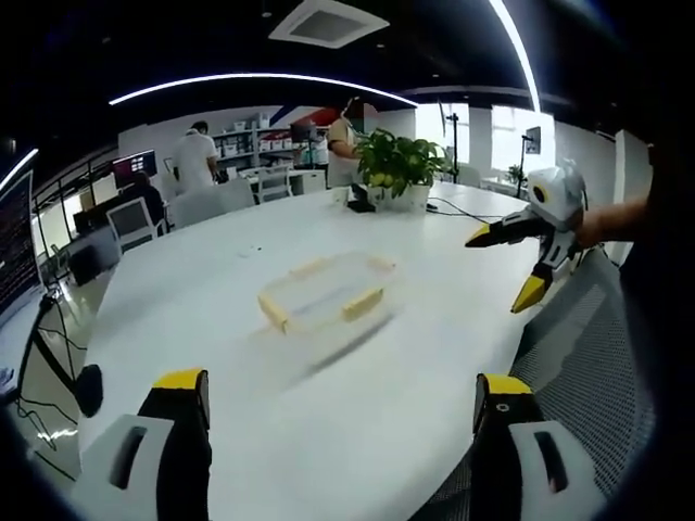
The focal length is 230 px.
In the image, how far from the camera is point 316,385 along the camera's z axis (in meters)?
0.227

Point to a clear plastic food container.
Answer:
(326, 292)

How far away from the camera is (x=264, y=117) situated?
16.117ft

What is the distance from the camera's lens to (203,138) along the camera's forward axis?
187.5 centimetres

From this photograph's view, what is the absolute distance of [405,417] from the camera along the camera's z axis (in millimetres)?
187

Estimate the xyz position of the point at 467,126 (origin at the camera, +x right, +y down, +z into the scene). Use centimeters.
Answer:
(291.9, -336.0, 408.4)

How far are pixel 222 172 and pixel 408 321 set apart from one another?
5.773 metres

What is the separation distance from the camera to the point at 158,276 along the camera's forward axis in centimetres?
46.2

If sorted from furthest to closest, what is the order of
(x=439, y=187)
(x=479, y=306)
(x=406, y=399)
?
(x=439, y=187) > (x=479, y=306) > (x=406, y=399)

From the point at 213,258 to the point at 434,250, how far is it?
56.4 cm

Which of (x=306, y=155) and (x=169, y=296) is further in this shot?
(x=306, y=155)

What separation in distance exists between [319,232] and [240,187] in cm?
71.9

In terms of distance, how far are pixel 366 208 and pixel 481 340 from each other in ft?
2.242

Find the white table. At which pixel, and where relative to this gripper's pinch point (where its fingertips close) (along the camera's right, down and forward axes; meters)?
[217,326], offset (-0.193, 0.039, 0.187)

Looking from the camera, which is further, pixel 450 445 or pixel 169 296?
pixel 169 296

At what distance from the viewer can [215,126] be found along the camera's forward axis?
4.246 m

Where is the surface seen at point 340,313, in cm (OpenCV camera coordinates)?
(-0.4, 4.7, 24.1)

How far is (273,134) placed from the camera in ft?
16.851

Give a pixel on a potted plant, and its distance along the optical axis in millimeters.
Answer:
[402, 163], 748 millimeters

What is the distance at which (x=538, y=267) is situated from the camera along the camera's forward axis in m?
0.192
